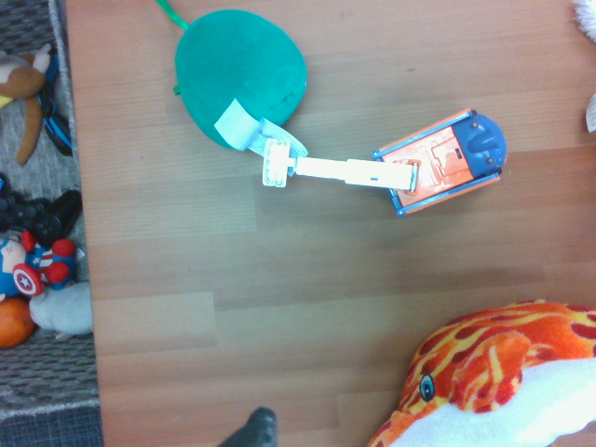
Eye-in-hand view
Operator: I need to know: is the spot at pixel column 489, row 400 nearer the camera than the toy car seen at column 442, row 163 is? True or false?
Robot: true
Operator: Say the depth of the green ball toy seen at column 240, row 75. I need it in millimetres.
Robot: approximately 414 mm
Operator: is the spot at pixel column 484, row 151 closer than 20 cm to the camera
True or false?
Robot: false
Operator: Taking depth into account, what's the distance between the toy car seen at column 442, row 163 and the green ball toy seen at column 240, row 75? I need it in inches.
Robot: approximately 6.3 in
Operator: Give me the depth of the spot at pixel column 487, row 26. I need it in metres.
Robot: approximately 0.431 m
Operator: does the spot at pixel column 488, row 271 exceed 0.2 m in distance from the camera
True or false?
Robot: true
